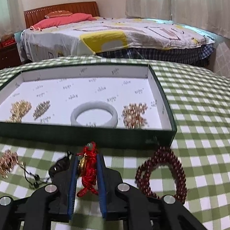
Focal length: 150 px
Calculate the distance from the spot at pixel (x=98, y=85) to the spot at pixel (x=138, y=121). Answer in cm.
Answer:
Close to 14.3 centimetres.
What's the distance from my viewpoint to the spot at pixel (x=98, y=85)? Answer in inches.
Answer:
The camera is 12.4 inches from the spot at pixel (x=98, y=85).
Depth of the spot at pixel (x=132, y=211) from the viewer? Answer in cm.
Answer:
About 5.9 centimetres from the camera.
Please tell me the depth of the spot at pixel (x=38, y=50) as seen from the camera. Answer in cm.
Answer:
Roughly 108.8 centimetres from the viewpoint.
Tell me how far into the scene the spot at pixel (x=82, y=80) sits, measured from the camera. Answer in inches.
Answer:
Roughly 13.2 inches from the viewpoint.
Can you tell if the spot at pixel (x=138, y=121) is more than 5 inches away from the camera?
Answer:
Yep.
